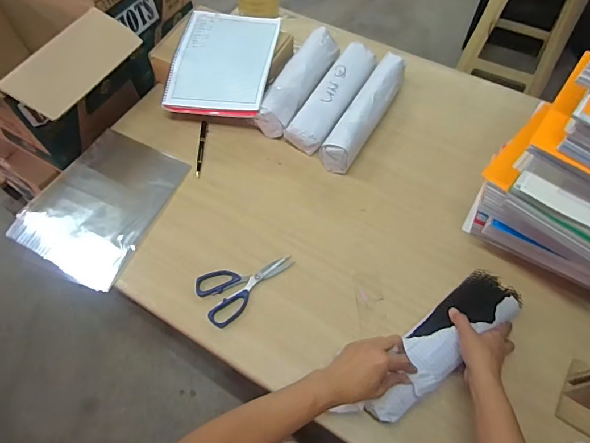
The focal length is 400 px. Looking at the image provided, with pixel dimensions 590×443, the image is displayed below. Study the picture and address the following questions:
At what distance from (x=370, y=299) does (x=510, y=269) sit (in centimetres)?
27.1

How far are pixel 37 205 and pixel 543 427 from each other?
1.055m

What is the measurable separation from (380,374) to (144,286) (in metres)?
0.469

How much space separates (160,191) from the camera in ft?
2.894

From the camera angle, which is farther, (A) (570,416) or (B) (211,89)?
(B) (211,89)

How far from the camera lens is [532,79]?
230.9 cm

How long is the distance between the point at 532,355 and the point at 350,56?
0.761 meters

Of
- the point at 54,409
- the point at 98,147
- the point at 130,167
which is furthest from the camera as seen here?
the point at 54,409

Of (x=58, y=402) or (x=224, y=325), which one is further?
(x=58, y=402)

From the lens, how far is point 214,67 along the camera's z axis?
38.20 inches

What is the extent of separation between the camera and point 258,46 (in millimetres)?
990

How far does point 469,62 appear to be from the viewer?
2521 mm

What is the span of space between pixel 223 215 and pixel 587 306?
719mm

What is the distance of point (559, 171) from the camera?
57.7 centimetres

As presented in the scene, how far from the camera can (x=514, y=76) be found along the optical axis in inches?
93.20

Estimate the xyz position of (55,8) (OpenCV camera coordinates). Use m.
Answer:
(-0.615, -0.545, 1.037)

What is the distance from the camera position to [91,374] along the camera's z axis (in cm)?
168.5

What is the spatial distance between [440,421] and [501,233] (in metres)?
0.332

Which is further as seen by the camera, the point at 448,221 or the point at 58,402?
the point at 58,402

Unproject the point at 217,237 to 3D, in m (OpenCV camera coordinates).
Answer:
(-0.158, 0.032, 0.826)

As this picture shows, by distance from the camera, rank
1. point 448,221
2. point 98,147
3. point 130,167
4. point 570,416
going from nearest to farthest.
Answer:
point 570,416 → point 448,221 → point 130,167 → point 98,147

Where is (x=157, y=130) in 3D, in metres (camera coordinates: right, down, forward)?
(-0.338, -0.225, 0.995)

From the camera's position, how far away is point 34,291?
1.853 metres
